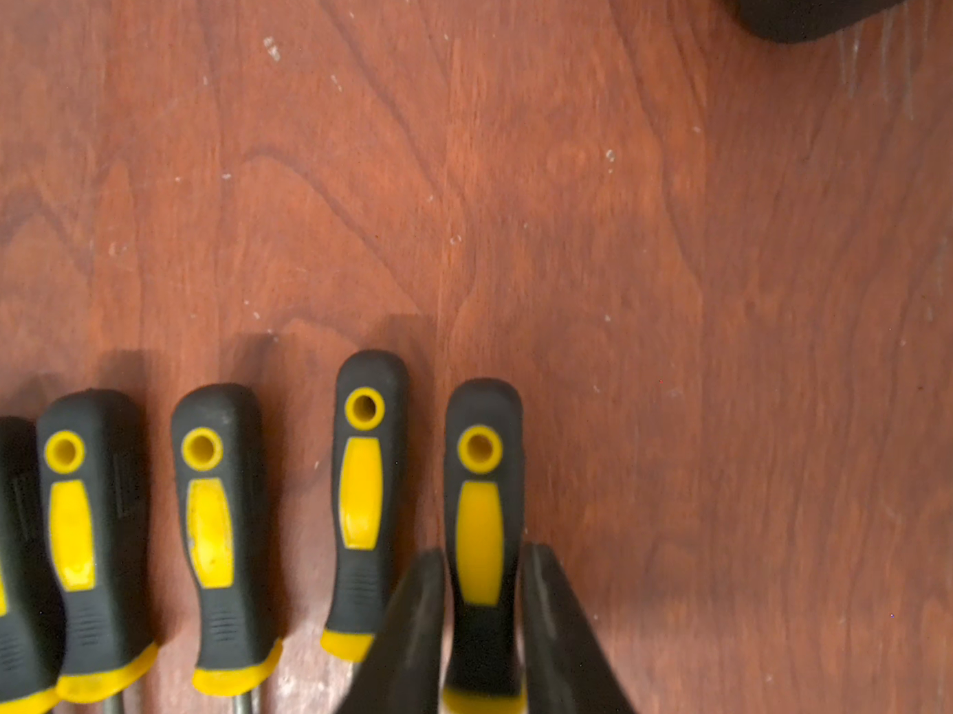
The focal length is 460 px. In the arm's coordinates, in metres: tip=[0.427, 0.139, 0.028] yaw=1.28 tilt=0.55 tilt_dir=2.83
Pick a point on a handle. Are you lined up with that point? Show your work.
Handle: pixel (483, 528)
Where the gripper would land: (497, 581)
Offset right in the picture ≈ -0.003 m
Offset up in the picture ≈ 0.013 m
Picture right, in the arm's axes = (cos(yaw), sin(yaw)) = (cos(1.28), sin(1.28)) = (0.287, 0.958)
Picture up, in the arm's axes = (-sin(yaw), cos(yaw)) = (-0.958, 0.287)
Move = offset right × picture right + offset up × picture up = -0.003 × (0.287, 0.958) + 0.013 × (-0.958, 0.287) = (-0.013, 0.001) m
Goal = tip + move = (0.427, 0.139) + (-0.013, 0.001) = (0.414, 0.140) m
Length of the move = √((-0.013)² + 0.001²) = 0.013 m
Lined up (within 0.02 m)? 0.013 < 0.02, so yes
